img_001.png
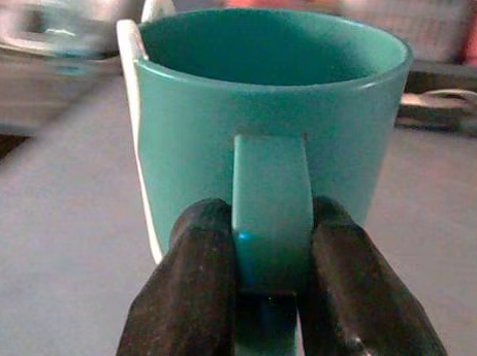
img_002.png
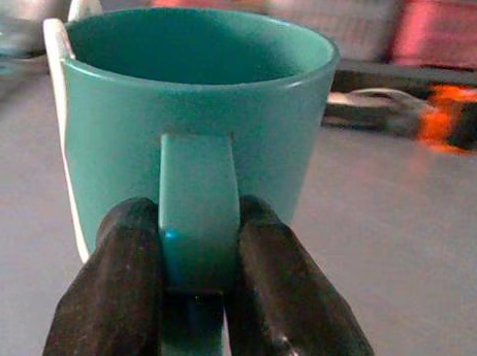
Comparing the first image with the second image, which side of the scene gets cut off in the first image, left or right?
Right.
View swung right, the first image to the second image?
Yes.
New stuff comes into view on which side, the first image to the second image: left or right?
Right.
